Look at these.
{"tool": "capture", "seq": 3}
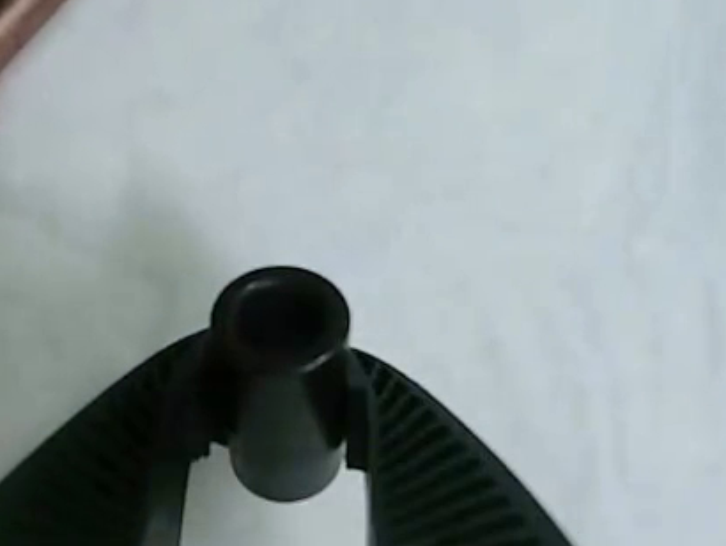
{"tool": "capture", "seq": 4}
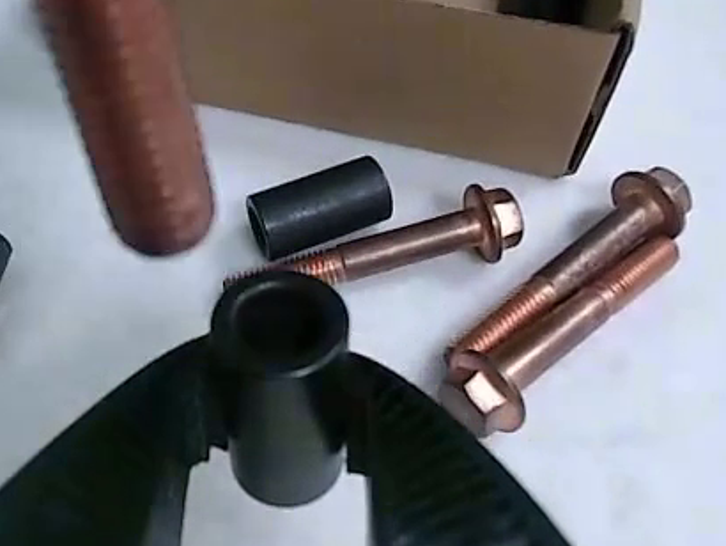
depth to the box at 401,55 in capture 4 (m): 0.200
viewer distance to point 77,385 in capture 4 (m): 0.184
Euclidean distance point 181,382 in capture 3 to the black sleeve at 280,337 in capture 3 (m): 0.016
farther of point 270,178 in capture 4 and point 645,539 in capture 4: point 270,178 in capture 4
